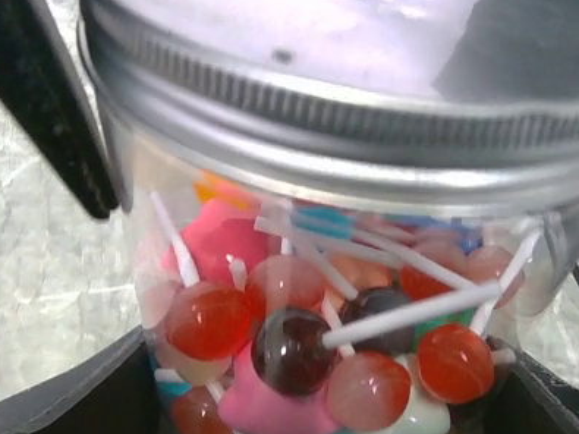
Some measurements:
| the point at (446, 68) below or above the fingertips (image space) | Above |
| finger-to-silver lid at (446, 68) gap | 99mm |
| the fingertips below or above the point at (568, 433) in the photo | Above |
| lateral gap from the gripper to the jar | Right by 9mm |
